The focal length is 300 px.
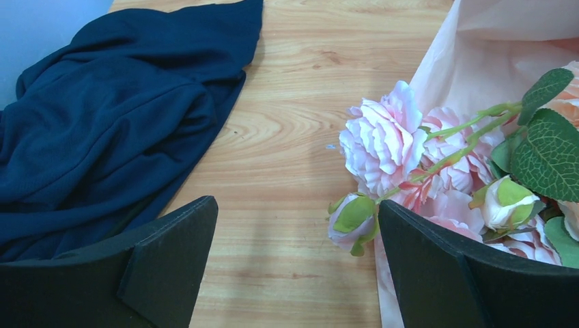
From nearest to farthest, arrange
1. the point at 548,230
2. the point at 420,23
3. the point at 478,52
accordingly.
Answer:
the point at 548,230, the point at 478,52, the point at 420,23

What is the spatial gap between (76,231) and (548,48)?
41.4 centimetres

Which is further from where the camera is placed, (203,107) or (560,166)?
(203,107)

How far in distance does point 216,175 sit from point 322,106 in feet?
0.371

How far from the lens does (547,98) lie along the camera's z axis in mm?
148

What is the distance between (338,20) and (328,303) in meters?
0.284

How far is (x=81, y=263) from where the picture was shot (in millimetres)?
60

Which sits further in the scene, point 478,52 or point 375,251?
point 478,52

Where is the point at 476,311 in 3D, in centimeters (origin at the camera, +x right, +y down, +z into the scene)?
(4.1, 3.3, 6.6)

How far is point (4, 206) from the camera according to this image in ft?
0.649

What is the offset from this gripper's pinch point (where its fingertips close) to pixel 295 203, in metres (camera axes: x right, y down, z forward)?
(0.001, 0.010, 0.079)

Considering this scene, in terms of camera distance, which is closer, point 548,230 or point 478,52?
point 548,230

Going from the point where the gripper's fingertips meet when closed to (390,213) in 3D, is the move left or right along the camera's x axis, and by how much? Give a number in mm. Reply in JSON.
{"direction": "right", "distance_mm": 43}

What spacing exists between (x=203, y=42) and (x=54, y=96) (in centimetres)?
13.2

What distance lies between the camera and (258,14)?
32.9 cm

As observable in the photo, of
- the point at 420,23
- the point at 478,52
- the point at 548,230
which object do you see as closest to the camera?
the point at 548,230

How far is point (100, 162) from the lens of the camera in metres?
0.217

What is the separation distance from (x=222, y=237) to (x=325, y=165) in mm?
98

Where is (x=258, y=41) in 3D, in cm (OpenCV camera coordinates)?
(-4.0, -13.7, 32.1)

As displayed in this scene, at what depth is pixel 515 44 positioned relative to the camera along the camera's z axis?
0.828ft

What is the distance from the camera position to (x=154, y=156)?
0.232 m

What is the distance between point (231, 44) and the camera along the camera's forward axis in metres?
0.286

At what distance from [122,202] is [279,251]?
122 mm

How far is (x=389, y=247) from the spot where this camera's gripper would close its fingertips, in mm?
50

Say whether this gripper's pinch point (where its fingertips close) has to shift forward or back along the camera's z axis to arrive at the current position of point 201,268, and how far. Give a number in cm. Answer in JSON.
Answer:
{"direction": "back", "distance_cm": 2.0}

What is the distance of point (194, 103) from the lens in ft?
0.802

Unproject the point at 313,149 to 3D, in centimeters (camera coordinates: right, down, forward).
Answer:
(1.6, -1.5, 25.0)
